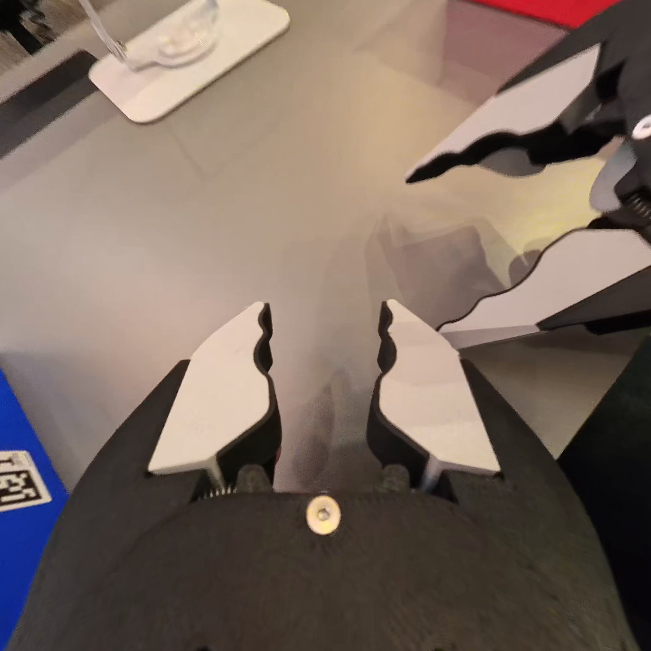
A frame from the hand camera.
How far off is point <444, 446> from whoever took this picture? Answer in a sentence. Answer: Along the camera's viewing axis, point <444, 446> is 0.064 m out.
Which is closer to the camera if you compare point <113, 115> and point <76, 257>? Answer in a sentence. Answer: Of point <76, 257> and point <113, 115>, the one nearer the lens is point <76, 257>.
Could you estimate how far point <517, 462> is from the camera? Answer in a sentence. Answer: The depth of point <517, 462> is 0.061 m.
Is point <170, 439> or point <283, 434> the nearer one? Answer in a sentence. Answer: In the comparison between point <170, 439> and point <283, 434>, the closer to the camera is point <170, 439>.
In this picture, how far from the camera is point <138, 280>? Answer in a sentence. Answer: The camera sees point <138, 280> at a depth of 0.228 m.
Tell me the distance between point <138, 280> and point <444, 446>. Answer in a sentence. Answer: Point <138, 280> and point <444, 446> are 0.255 m apart.
